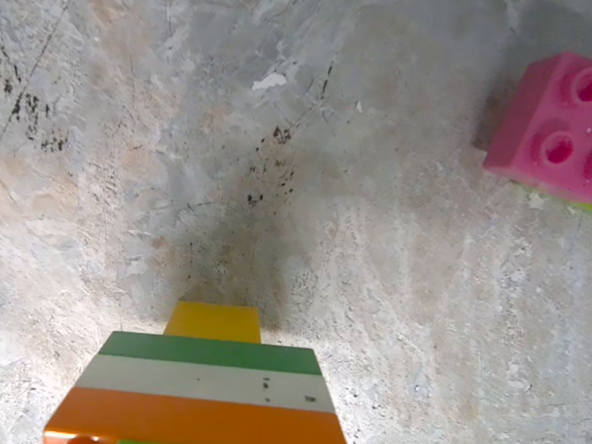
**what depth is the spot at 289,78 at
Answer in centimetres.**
around 18.1cm

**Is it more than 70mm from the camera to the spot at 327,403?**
yes

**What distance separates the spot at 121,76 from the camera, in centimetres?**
around 17.2cm

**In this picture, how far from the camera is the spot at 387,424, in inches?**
around 7.9in

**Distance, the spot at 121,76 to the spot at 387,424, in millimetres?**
around 161mm

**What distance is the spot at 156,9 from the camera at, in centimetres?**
around 17.2cm

